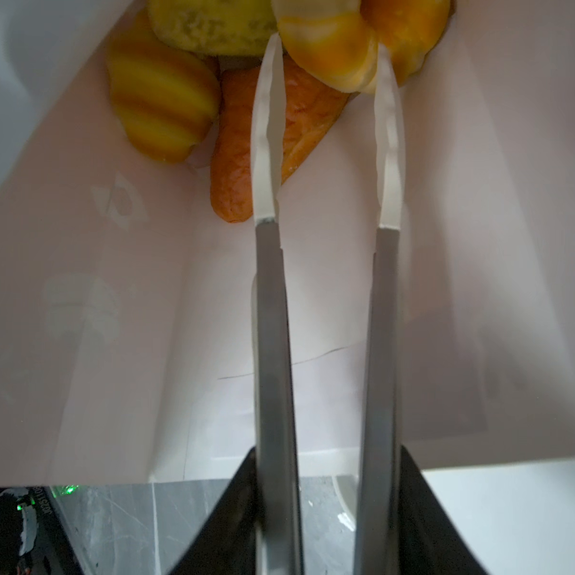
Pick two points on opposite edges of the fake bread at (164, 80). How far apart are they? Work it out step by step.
Real size ≈ 4.9 cm
Opposite edges: (122, 126), (189, 53)
Size in pixels = √((189 − 122)² + (126 − 53)²) = 99 px
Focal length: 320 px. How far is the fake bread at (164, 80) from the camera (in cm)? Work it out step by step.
Depth = focal length × real size / size in pixels = 320 × 4.9 / 99 = 15.8 cm
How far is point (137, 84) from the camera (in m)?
0.158
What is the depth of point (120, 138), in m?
0.170
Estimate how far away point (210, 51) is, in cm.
15.7
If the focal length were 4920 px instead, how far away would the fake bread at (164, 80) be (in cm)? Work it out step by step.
Depth = focal length × real size / size in pixels = 4920 × 4.9 / 99 = 243.5 cm
